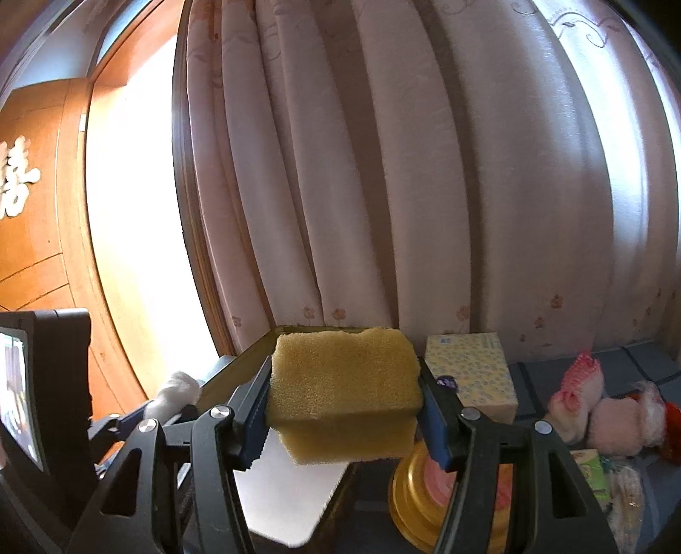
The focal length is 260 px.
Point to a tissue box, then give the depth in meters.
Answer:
(473, 375), 0.217 meters

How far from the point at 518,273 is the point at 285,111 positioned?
1.104 feet

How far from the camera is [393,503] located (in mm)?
129

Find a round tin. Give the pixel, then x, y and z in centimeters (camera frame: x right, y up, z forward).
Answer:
(426,490), at (5.1, -12.2, 12.2)

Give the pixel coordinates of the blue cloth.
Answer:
[647,354]

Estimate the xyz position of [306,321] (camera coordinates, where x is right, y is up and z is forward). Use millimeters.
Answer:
(-55, -42, 380)

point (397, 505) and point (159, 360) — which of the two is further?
point (159, 360)

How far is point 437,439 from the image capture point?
2.81 inches

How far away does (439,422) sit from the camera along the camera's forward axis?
0.239ft

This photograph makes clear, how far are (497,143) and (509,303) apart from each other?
0.185 metres

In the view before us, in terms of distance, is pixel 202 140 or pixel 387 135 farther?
pixel 202 140

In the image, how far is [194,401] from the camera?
16.7 cm

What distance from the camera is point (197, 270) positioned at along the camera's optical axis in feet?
1.424

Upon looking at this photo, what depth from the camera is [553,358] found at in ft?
0.900

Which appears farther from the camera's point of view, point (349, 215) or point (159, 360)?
point (159, 360)

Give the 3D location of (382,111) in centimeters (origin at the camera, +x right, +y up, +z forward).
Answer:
(3.9, 18.6, 21.9)

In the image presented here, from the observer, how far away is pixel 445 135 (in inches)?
8.28

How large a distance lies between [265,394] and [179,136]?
1.648 feet

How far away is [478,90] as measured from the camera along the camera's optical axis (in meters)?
0.188

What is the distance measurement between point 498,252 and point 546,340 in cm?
15.0
